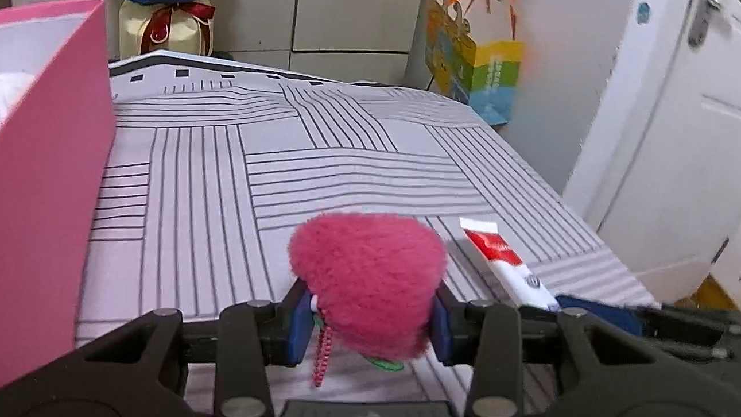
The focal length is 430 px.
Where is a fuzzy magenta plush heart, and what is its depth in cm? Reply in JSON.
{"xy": [367, 281], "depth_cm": 13.3}
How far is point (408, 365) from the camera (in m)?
0.193
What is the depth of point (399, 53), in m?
1.174
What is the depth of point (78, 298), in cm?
17.6
